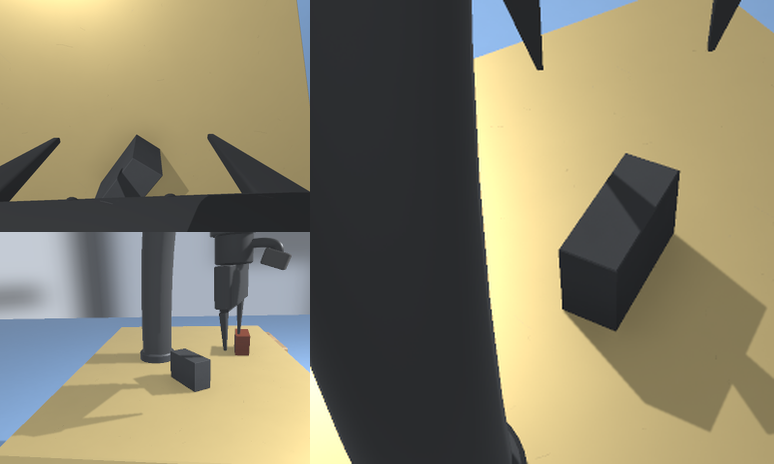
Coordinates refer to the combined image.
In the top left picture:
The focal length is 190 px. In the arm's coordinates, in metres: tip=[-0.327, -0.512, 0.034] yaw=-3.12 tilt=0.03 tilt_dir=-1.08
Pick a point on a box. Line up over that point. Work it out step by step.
Box: pixel (133, 171)
Going straight down, the gripper lands at: (141, 103)
Offset right in the image ≈ -0.007 m
Offset up in the image ≈ -0.056 m
Image right, in the arm's axes = (cos(yaw), sin(yaw)) = (cos(-3.12), sin(-3.12)) = (-1.000, -0.022)
Image up, in the arm's axes = (-sin(yaw), cos(yaw)) = (0.022, -1.000)
Move = offset right * image right + offset up * image up = -0.007 * (-1.000, -0.022) + (-0.056) * (0.022, -1.000) = (0.006, 0.056) m
Goal = tip + move = (-0.327, -0.512) + (0.006, 0.056) = (-0.321, -0.456) m
Length of the move = sqrt(0.006^2 + 0.056^2) = 0.056 m
Lined up already (within 0.02 m)? 0.056 >= 0.02, so no
